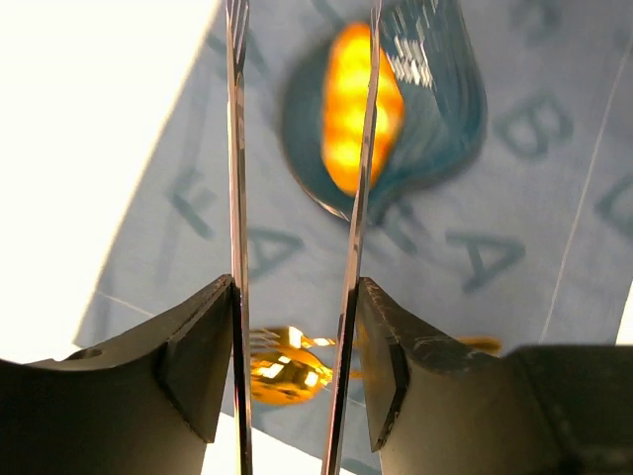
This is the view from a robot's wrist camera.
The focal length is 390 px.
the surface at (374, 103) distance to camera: 30.3 centimeters
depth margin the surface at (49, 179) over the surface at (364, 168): 6.8 centimeters
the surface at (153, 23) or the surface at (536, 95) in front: the surface at (536, 95)
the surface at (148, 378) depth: 7.0 centimeters
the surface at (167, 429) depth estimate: 7.9 centimeters
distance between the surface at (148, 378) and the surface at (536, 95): 36.6 centimeters
